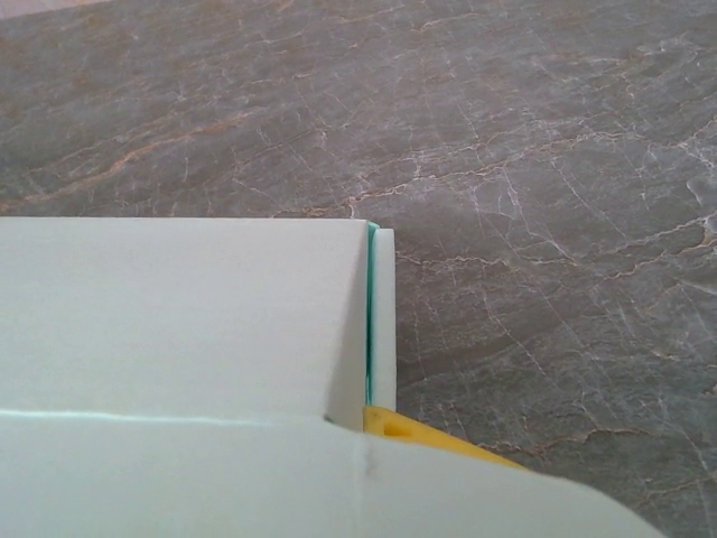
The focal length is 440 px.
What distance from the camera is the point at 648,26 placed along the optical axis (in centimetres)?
24.6

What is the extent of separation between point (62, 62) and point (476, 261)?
41.1 cm

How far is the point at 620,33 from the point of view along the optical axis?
24.7cm

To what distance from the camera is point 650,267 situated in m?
0.15

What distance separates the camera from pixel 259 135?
9.93 inches

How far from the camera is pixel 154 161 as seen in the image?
0.841 feet

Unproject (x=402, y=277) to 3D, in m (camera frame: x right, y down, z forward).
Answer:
(0.016, 0.005, 0.173)

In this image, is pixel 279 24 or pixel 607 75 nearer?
pixel 607 75

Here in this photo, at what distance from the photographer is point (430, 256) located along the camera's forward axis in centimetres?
17.7

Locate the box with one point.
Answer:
(168, 313)

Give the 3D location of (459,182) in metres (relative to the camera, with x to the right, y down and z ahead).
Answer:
(0.044, -0.038, 0.199)

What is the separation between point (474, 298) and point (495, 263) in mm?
18

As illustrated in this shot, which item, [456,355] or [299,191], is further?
[299,191]

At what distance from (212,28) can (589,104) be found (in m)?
0.30

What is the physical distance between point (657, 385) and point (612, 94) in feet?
0.50

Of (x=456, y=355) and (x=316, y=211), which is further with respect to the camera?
(x=316, y=211)

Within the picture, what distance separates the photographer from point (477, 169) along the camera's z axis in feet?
0.66

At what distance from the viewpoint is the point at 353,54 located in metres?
0.29
